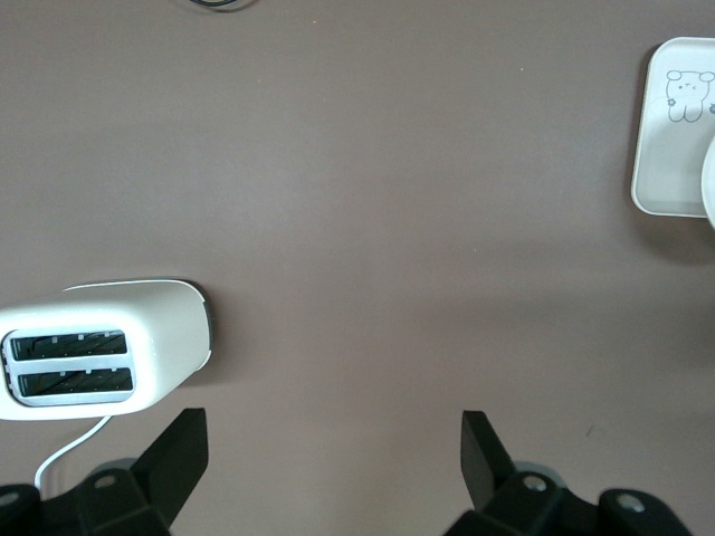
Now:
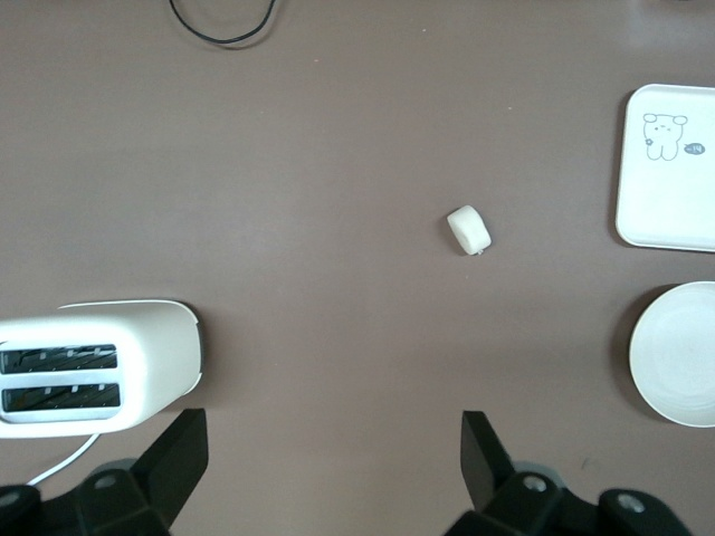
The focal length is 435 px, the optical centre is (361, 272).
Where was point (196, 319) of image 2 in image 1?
[202, 298]
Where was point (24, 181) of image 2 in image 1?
[19, 161]
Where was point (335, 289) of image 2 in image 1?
[341, 265]
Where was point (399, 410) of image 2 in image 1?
[407, 382]
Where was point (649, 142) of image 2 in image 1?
[672, 102]
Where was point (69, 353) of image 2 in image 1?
[80, 336]
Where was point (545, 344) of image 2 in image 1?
[554, 316]
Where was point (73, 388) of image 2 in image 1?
[86, 371]
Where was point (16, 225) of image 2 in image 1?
[16, 206]
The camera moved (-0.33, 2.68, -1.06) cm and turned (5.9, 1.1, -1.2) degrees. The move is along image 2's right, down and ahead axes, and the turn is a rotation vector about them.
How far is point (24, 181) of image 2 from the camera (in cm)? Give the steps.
In image 1: (19, 161)
Lens distortion: small
With the camera's turn undone = (19, 161) rotated by (-5.9, -1.1, 1.2) degrees = (15, 199)
Disparity in y = 199 − 181 = 18 px
Pixels from centre = 199 − 272 = -73 px
Depth = (focal length × move down − pixels from centre × move ahead) ÷ disparity = (435 × 2.68 − (-73) × (-1.06)) ÷ 18 = (1165.8 − 77.38) ÷ 18 = 1088.42 ÷ 18 = 60.5 cm
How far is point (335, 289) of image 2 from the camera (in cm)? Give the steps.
In image 1: (341, 265)
Lens distortion: small
With the camera's turn undone = (341, 265) rotated by (-5.9, -1.1, 1.2) degrees = (332, 309)
Disparity in y = 309 − 289 = 20 px
Pixels from centre = 309 − 272 = 37 px
Depth = (focal length × move down − pixels from centre × move ahead) ÷ disparity = (435 × 2.68 − 37 × (-1.06)) ÷ 20 = (1165.8 − (-39.22)) ÷ 20 = 1205.02 ÷ 20 = 60.3 cm
